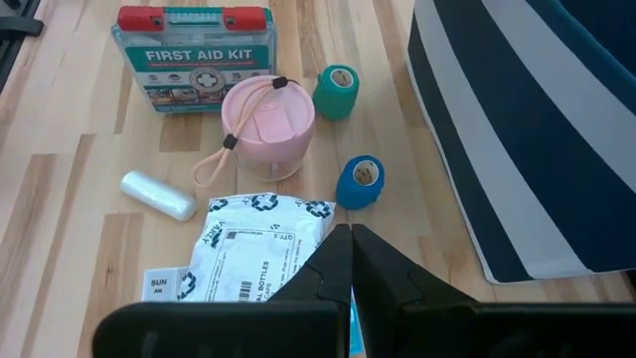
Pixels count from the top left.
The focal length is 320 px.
Query: What depth would a depth sensor at the camera report for the teal tape roll at (336, 91) (centimeters)? Roughly is fine.
Result: 38 centimetres.
Query: Nearer to camera: the point at (346, 120), or the point at (343, 214)?
Result: The point at (343, 214).
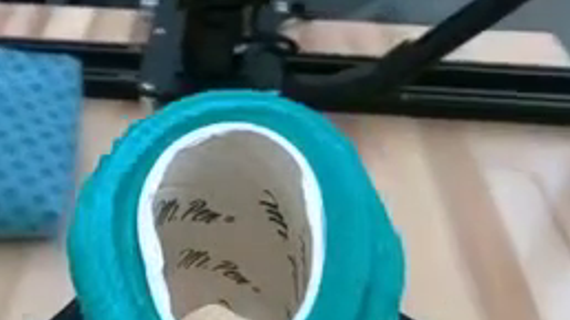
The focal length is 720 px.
Query: What depth would a depth sensor at the camera report for the point at (16, 281) (centimeters)? Roughly is fine.
Result: 44 centimetres.
Query: Nearer to camera: the point at (144, 314), or the point at (111, 122)?
Result: The point at (144, 314).
